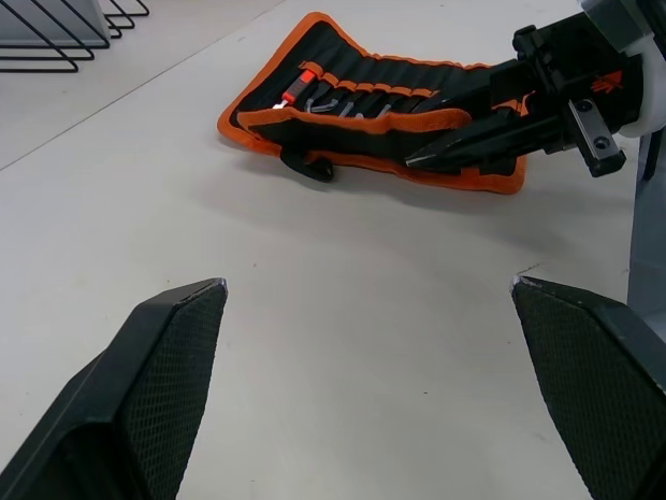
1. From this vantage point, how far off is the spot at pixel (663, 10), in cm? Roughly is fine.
I'd estimate 15 cm.
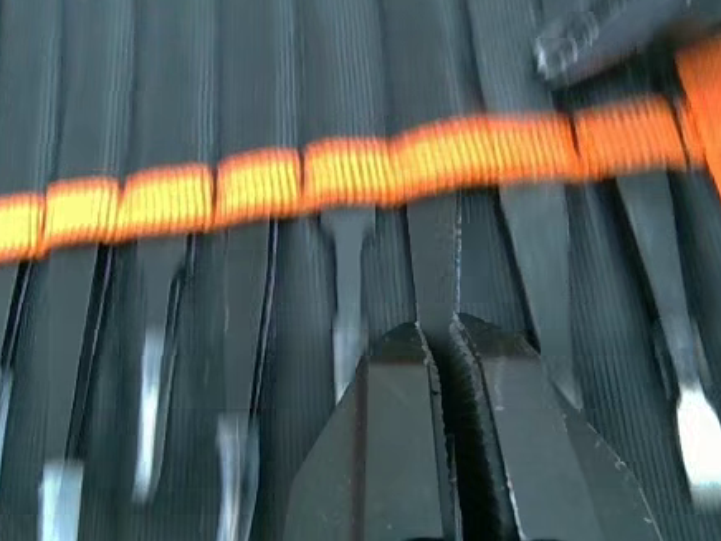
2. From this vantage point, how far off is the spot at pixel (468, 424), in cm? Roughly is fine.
I'd estimate 7 cm.
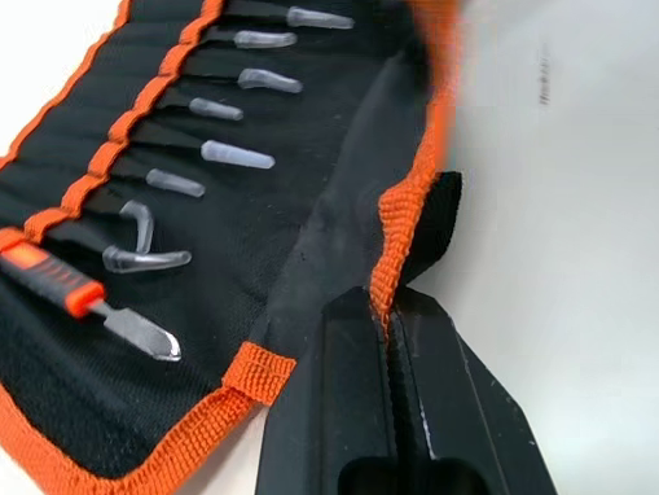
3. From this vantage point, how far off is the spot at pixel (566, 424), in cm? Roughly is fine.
I'd estimate 9 cm.
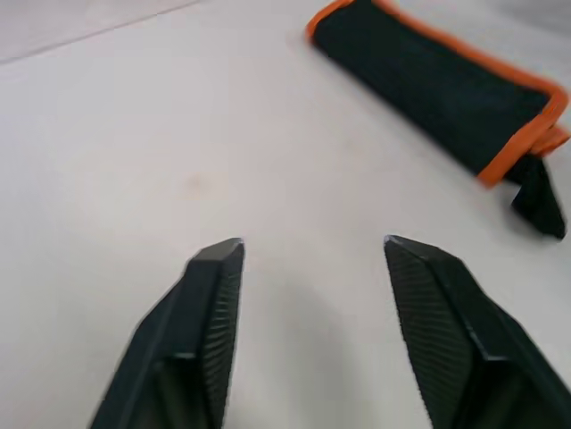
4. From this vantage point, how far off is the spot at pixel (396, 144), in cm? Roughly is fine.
I'd estimate 20 cm.
